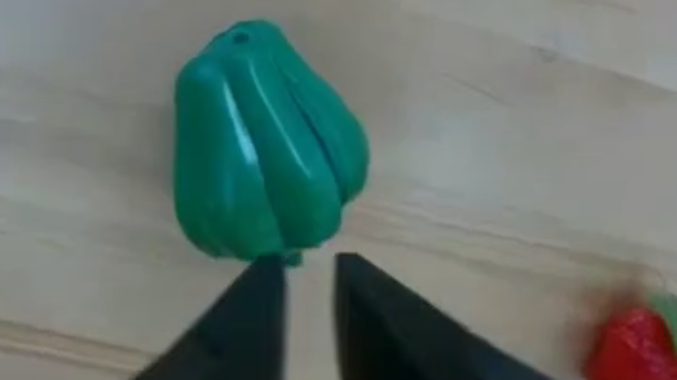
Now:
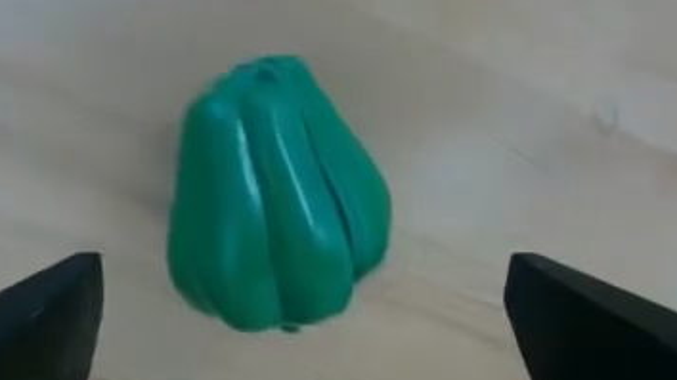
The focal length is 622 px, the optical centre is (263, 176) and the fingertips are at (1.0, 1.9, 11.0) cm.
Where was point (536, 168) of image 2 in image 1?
[493, 101]
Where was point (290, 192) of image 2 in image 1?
[276, 134]
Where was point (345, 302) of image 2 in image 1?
[337, 226]
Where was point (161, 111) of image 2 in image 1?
[154, 94]
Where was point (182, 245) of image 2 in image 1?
[186, 196]
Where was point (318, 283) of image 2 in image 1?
[312, 213]
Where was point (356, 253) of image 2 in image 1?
[341, 180]
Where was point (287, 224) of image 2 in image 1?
[278, 163]
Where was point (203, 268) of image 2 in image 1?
[207, 209]
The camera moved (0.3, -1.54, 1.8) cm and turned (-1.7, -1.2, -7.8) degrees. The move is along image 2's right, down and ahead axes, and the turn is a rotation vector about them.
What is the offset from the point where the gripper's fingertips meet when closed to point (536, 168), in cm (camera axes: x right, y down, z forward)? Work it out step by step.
Match in image 1: (493, 101)
Lens distortion: small
With the camera's turn undone = (493, 101) rotated by (1.7, 1.2, 7.8) degrees = (518, 115)
Disparity in y = 115 − 168 = -53 px
Pixels from centre = 115 − 176 = -61 px
Depth = (focal length × move down − pixels from centre × move ahead) / disparity = (622 × (-1.54) − (-61) × 1.8) / (-53) = (-957.88 − (-109.8)) / (-53) = -848.08 / (-53) = 16.0 cm
Right of the camera = (x − centre x) × depth / focal length = (536 − 263) × 16.0 / 622 = 7.0 cm
Down from the camera = (y − centre y) × depth / focal length = (168 − 176) × 16.0 / 622 = -0.2 cm
From the fingertips = (right, down, depth) − fingertips = (7.0, -0.2, 16.0) − (1.0, 1.9, 11.0) = (6.0, -2.1, 5.0) cm
Between the fingers? no
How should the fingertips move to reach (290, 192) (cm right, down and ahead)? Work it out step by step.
Match in image 1: (276, 134)
Lens distortion: small
With the camera's turn undone = (276, 134) rotated by (1.7, 1.2, 7.8) degrees = (296, 118)
Disparity in y = 118 − 192 = -74 px
Pixels from centre = 118 − 176 = -58 px
Depth = (focal length × move down − pixels from centre × move ahead) / disparity = (622 × (-1.54) − (-58) × 1.8) / (-74) = (-957.88 − (-104.4)) / (-74) = -853.48 / (-74) = 11.5 cm
Right of the camera = (x − centre x) × depth / focal length = (290 − 263) × 11.5 / 622 = 0.5 cm
Down from the camera = (y − centre y) × depth / focal length = (192 − 176) × 11.5 / 622 = 0.3 cm
From the fingertips = (right, down, depth) − fingertips = (0.5, 0.3, 11.5) − (1.0, 1.9, 11.0) = (-0.5, -1.6, 0.5) cm
Between the fingers? maybe
